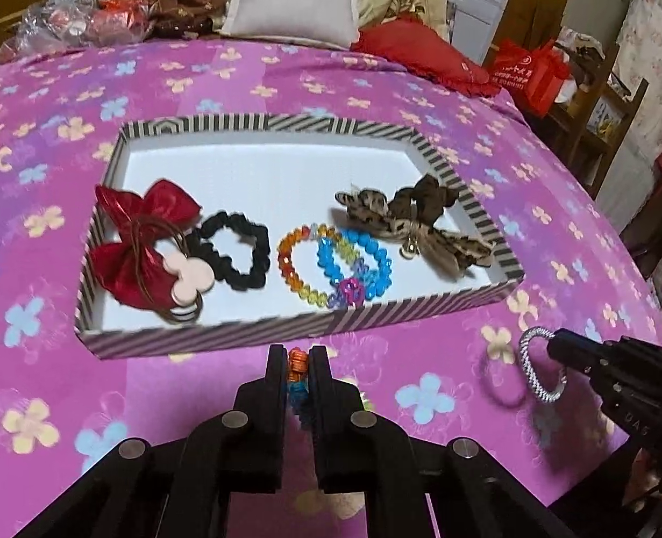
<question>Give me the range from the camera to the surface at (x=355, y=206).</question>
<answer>It's roughly 0.248 m from the lens.</answer>
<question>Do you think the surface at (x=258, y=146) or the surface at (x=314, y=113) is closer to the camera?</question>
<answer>Closer: the surface at (x=258, y=146)</answer>
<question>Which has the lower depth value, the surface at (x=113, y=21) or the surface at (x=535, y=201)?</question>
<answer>the surface at (x=535, y=201)</answer>
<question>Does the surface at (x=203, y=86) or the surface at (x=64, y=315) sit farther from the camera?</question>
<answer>Farther: the surface at (x=203, y=86)</answer>
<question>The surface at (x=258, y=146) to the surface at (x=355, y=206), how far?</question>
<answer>Looks like 0.145 m.</answer>
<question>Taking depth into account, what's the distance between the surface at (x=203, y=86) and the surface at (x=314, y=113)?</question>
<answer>Around 0.164 m, point to point.</answer>
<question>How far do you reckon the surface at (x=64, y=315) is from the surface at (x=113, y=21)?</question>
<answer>About 0.873 m apart.</answer>
